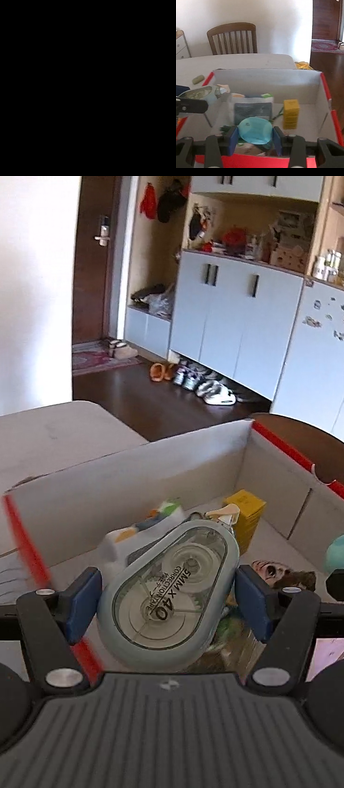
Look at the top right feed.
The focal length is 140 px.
Input: Width of the yellow block located at (x=290, y=114) please. Say it as you would aloud.
Output: four centimetres
Input: Do you think the dispenser located at (x=198, y=95) or the yellow block located at (x=290, y=114) is closer to the camera?
Output: the dispenser
Input: distance from camera to the white packet located at (x=253, y=108)? Say it as you would aloud.
Output: thirty-four centimetres
Input: How far does the camera sit from the box located at (x=309, y=118)? Say it as you would aloud.
Output: thirty-five centimetres
